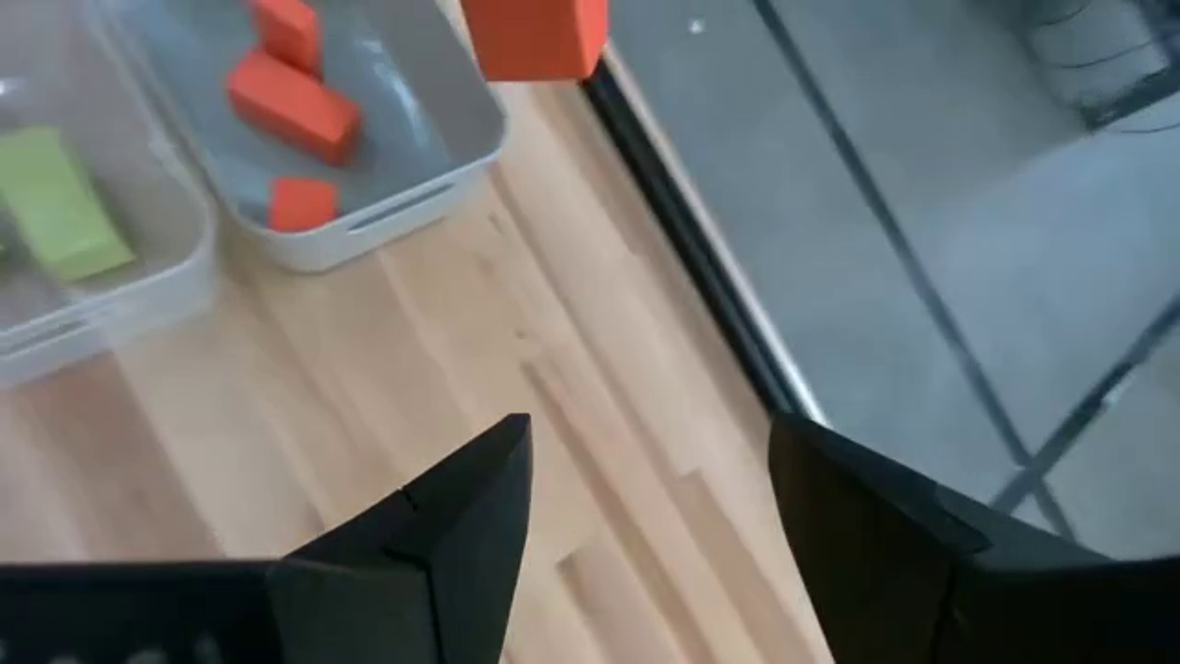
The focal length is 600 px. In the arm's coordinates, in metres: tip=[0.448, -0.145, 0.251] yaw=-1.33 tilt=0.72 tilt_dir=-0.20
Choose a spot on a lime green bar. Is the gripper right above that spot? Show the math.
Lime green bar: at (63, 222)
Where the gripper would land: (463, 482)
Error right in the picture ≈ -0.193 m
Error up in the picture ≈ 0.110 m
Picture right, in the arm's axes = (cos(yaw), sin(yaw)) = (cos(-1.33), sin(-1.33)) = (0.238, -0.971)
Picture up, in the arm's axes = (-sin(yaw), cos(yaw)) = (0.971, 0.238)
Move = error right * picture right + error up * picture up = -0.193 * (0.238, -0.971) + 0.110 * (0.971, 0.238) = (0.061, 0.214) m
Goal = tip + move = (0.448, -0.145) + (0.061, 0.214) = (0.509, 0.069) m
Length of the move = sqrt(0.061^2 + 0.214^2) = 0.223 m
Lined up (within 0.02 m)? 0.223 >= 0.02, so no
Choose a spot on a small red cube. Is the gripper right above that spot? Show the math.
Small red cube: at (301, 196)
Where the gripper would land: (463, 482)
Error right in the picture ≈ -0.101 m
Error up in the picture ≈ 0.150 m
Picture right, in the arm's axes = (cos(yaw), sin(yaw)) = (cos(-1.33), sin(-1.33)) = (0.238, -0.971)
Picture up, in the arm's axes = (-sin(yaw), cos(yaw)) = (0.971, 0.238)
Move = error right * picture right + error up * picture up = -0.101 * (0.238, -0.971) + 0.150 * (0.971, 0.238) = (0.122, 0.134) m
Goal = tip + move = (0.448, -0.145) + (0.122, 0.134) = (0.570, -0.011) m
Length of the move = sqrt(0.122^2 + 0.134^2) = 0.181 m
Lined up (within 0.02 m)? 0.181 >= 0.02, so no
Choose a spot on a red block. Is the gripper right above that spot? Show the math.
Red block: at (281, 45)
Where the gripper would land: (463, 482)
Error right in the picture ≈ -0.118 m
Error up in the picture ≈ 0.223 m
Picture right, in the arm's axes = (cos(yaw), sin(yaw)) = (cos(-1.33), sin(-1.33)) = (0.238, -0.971)
Picture up, in the arm's axes = (-sin(yaw), cos(yaw)) = (0.971, 0.238)
Move = error right * picture right + error up * picture up = -0.118 * (0.238, -0.971) + 0.223 * (0.971, 0.238) = (0.188, 0.168) m
Goal = tip + move = (0.448, -0.145) + (0.188, 0.168) = (0.636, 0.023) m
Length of the move = sqrt(0.188^2 + 0.168^2) = 0.252 m
Lined up (within 0.02 m)? 0.252 >= 0.02, so no
